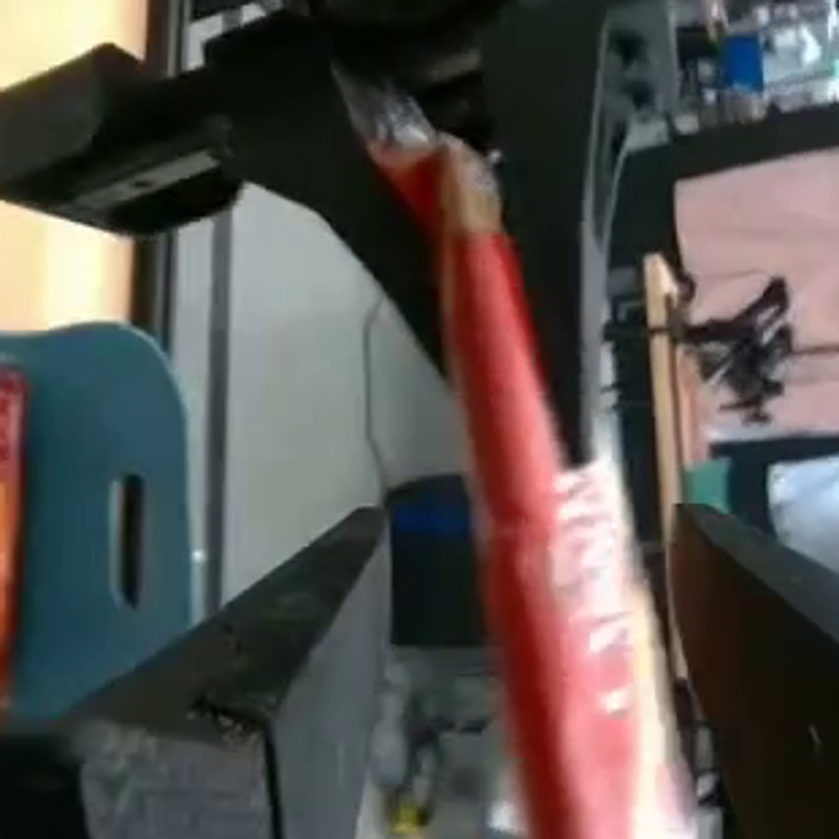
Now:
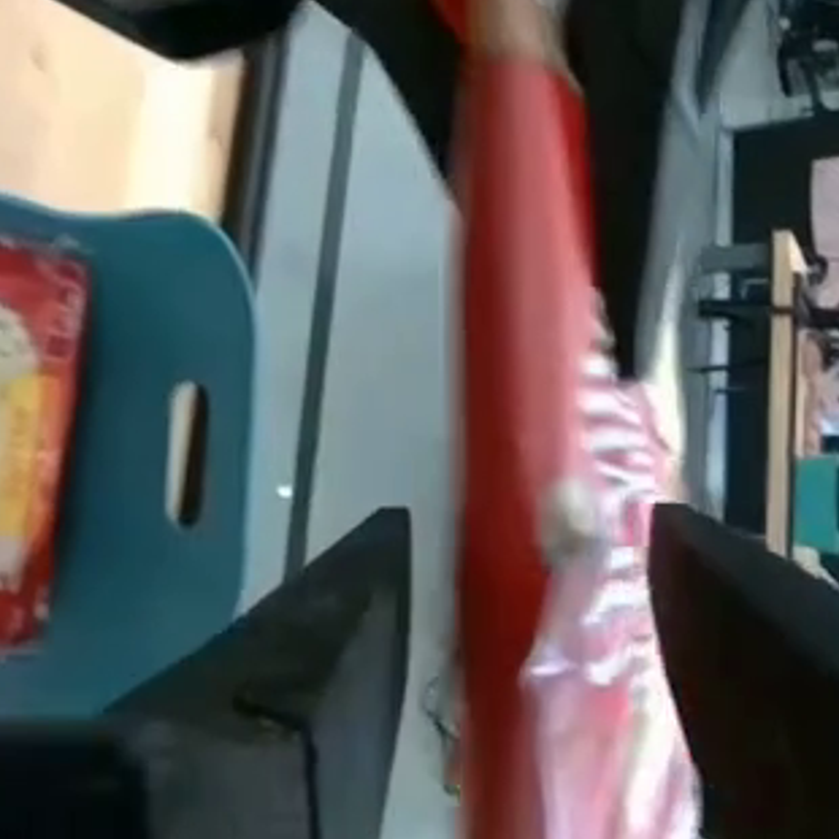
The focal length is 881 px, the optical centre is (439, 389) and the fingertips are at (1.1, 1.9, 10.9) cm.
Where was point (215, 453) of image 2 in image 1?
[153, 535]
